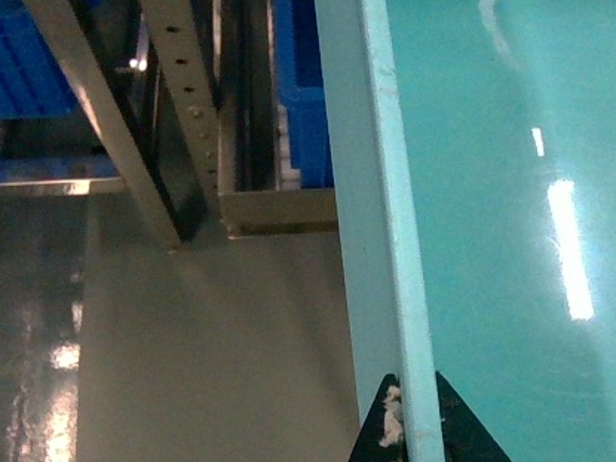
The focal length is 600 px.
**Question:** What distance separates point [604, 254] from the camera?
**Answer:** 191 mm

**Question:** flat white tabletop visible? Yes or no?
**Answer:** No

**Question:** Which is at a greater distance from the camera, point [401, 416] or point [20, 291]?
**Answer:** Point [20, 291]

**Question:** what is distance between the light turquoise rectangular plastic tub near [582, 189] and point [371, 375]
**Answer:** 120 mm

